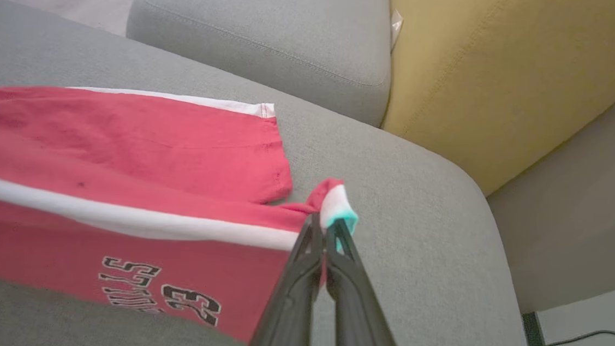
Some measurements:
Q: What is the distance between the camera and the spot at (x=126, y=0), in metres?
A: That's 1.134 m.
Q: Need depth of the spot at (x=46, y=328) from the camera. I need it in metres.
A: It's 0.165 m away.
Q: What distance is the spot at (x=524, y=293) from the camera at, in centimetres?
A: Its depth is about 59.1 cm.
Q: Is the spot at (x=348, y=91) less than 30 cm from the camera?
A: No
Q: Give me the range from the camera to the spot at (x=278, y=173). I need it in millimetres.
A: I'd estimate 278 mm.
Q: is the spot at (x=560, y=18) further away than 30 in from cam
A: No
